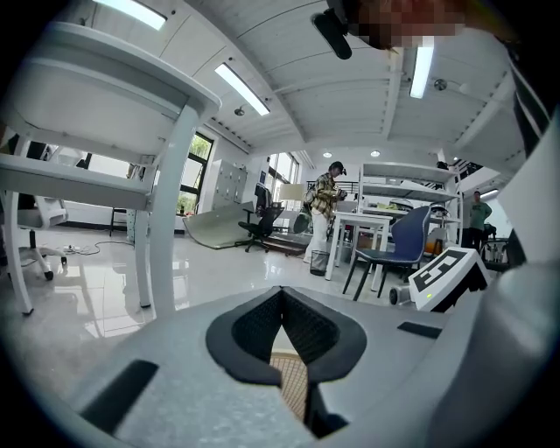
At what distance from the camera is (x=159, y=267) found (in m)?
0.181

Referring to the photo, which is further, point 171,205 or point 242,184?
point 242,184

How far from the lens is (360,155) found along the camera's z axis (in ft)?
19.302

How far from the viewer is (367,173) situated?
238.0 centimetres

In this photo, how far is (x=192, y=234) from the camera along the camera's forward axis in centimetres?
209.7

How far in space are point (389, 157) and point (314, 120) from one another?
5572 millimetres

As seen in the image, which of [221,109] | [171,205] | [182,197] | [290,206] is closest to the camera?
[171,205]

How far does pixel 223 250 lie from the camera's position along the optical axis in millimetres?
1991

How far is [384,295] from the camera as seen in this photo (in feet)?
3.313

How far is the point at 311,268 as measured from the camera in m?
1.612

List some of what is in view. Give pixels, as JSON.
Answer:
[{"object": "blue chair", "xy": [407, 241]}, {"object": "standing person", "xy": [328, 202]}]

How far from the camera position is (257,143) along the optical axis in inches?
146.34

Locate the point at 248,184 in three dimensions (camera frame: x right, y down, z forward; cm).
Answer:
(-91.2, -109.3, 377.8)

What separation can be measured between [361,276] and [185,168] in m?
4.156

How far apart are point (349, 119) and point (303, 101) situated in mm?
1043

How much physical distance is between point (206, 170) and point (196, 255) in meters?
2.568

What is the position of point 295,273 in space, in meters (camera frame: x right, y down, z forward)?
(0.183, 0.621, 1.495)

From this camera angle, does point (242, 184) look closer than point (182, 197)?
No
